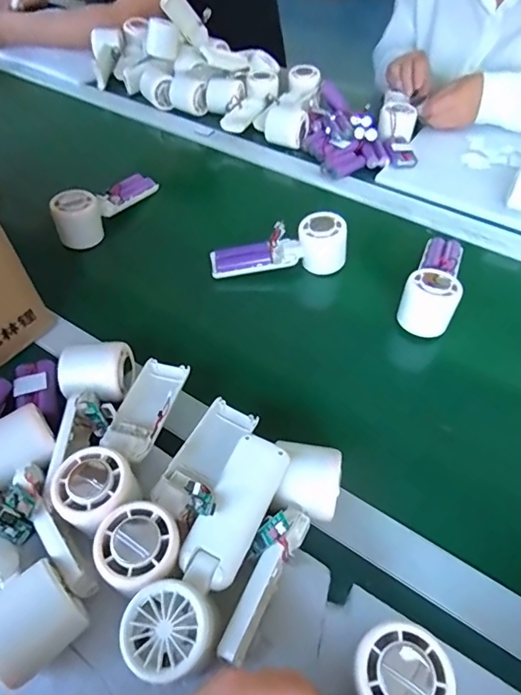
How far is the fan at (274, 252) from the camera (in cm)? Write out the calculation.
Opposite edges: (209, 253), (346, 249)
Physical size ≈ 17.0 cm
Apparent size = √((346 - 209)² + (253 - 249)²) = 137 px
Focal length ≈ 480 px
Depth = focal length · physical size / apparent size = 480 · 17.0 / 137 = 59.6 cm
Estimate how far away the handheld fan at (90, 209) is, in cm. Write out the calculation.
Opposite edges: (51, 215), (158, 188)
Physical size ≈ 15.0 cm
Apparent size = √((158 - 51)² + (215 - 188)²) = 110 px
Depth = focal length · physical size / apparent size = 480 · 15.0 / 110 = 65.5 cm
